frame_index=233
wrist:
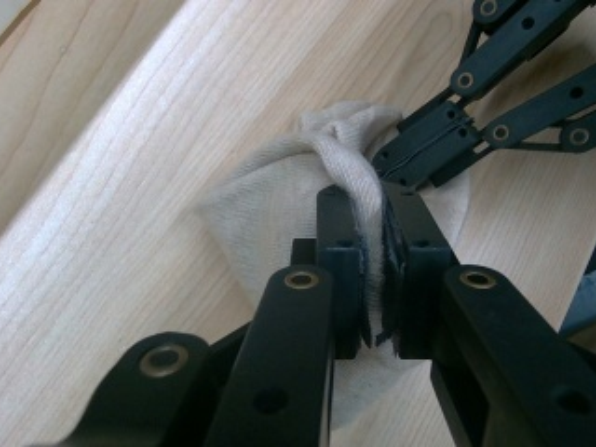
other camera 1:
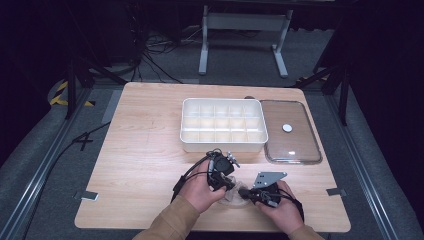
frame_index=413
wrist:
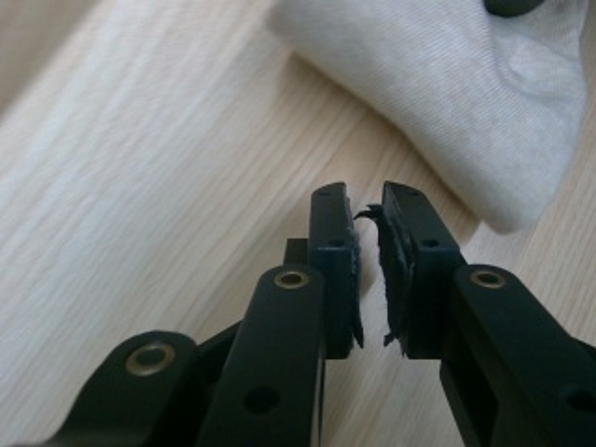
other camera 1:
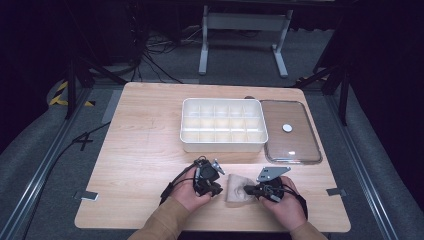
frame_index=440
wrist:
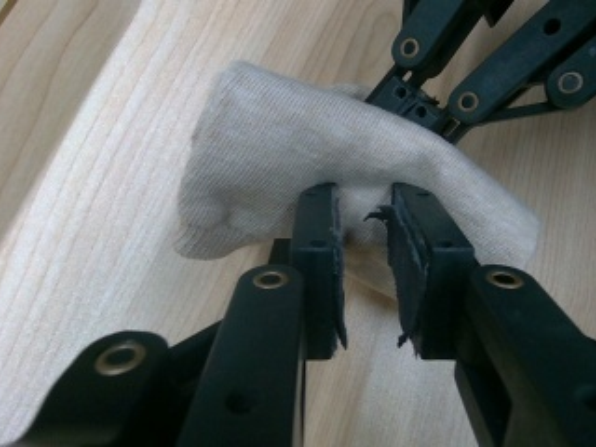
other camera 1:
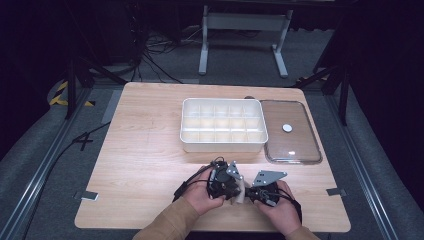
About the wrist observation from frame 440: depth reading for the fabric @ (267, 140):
7.9 cm.
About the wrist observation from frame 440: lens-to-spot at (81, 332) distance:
13.2 cm.
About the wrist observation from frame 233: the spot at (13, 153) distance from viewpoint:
15.5 cm.
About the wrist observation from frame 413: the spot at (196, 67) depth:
12.0 cm.
